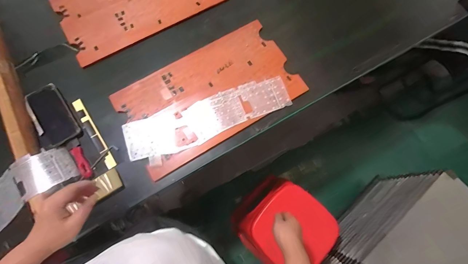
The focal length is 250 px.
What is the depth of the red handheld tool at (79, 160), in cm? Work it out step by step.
Edges: (74, 147), (89, 178)
True size across the view ≈ 8.6 cm
Size in pixels = √((89 − 74)² + (178 − 147)²) = 34 px
Depth = focal length × true size / size in pixels = 250 × 8.6 / 34 = 63.2 cm
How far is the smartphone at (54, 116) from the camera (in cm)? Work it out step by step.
Edges: (39, 88), (65, 144)
True size across the view ≈ 16.0 cm
Size in pixels = √((65 − 39)² + (144 − 88)²) = 62 px
Depth = focal length × true size / size in pixels = 250 × 16.0 / 62 = 64.5 cm
